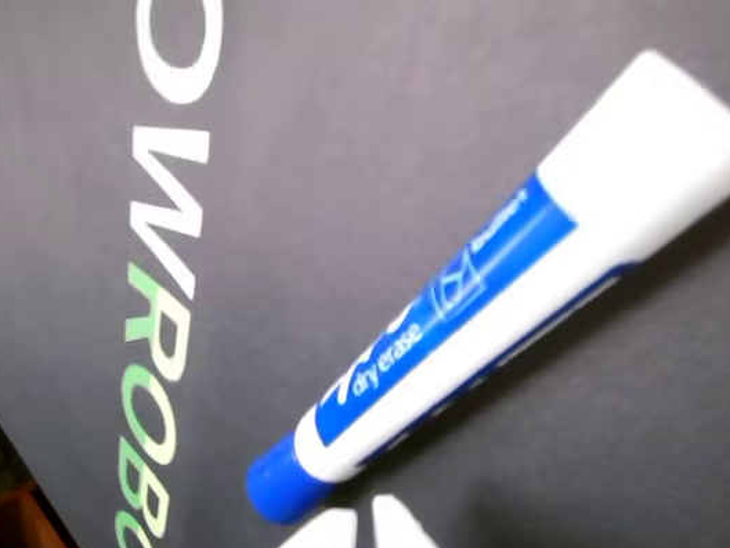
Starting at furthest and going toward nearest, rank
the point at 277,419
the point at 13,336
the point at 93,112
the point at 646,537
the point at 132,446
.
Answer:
1. the point at 13,336
2. the point at 132,446
3. the point at 93,112
4. the point at 277,419
5. the point at 646,537

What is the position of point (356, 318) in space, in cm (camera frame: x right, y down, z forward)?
(-0.2, 1.0, 10.4)

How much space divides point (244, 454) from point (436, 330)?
0.093 m

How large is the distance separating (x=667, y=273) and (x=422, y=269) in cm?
3.9

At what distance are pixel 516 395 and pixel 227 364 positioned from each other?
0.275 ft

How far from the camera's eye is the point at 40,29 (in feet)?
0.554

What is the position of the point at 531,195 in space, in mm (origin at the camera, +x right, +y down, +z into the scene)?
(21, -10, 62)

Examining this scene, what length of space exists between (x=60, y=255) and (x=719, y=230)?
0.217m

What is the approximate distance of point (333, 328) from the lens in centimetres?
10.8

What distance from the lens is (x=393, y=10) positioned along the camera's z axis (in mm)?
87

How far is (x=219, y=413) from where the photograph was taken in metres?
0.143

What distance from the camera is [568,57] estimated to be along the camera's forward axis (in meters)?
0.072

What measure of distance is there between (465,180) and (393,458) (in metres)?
0.061

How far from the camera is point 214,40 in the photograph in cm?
11.5

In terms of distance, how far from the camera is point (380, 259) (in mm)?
97

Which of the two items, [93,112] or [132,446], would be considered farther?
[132,446]

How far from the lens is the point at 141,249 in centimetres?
15.4

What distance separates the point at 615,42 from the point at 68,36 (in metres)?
0.166

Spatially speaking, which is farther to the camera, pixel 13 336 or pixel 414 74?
pixel 13 336

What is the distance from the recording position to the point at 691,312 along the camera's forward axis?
68 millimetres

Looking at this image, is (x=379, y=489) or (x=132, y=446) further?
(x=132, y=446)

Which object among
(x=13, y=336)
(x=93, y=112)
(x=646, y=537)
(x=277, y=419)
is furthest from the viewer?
(x=13, y=336)

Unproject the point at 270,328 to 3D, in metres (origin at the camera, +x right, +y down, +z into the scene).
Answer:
(-0.024, 0.014, 0.122)
